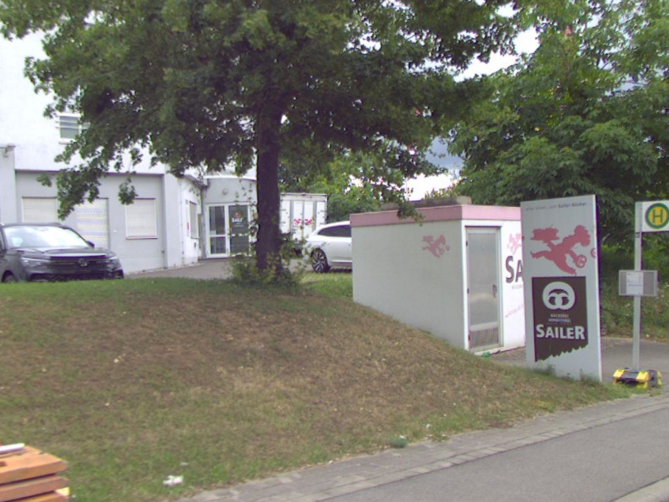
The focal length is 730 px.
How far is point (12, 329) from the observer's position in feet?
21.3

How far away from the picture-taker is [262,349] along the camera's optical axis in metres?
7.87

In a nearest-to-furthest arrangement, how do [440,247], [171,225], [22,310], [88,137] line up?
[22,310], [88,137], [440,247], [171,225]

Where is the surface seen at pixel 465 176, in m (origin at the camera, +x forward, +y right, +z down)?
(20.54, 3.42, -1.93)

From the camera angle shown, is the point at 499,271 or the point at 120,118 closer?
the point at 120,118

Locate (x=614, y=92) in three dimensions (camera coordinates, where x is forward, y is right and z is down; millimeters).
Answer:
(18453, 6437, -3564)

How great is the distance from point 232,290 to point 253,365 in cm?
193

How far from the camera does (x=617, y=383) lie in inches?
399

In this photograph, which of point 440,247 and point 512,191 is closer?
point 440,247

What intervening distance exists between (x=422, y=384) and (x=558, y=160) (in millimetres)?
10263

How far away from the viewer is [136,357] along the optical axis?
22.3 ft

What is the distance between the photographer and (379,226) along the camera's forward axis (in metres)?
14.6

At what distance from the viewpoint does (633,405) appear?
9067mm

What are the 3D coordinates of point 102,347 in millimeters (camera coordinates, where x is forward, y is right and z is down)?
(6755, -2228, 892)

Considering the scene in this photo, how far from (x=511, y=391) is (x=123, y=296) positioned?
460cm

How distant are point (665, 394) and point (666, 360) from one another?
3469 mm

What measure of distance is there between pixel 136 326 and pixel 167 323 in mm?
395

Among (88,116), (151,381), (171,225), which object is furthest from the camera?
(171,225)

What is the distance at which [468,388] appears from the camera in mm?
8533

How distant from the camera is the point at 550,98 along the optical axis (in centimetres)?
2002

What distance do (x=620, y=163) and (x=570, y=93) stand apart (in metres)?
2.82

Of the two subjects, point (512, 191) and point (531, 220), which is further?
point (512, 191)

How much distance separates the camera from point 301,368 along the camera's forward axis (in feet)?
25.4
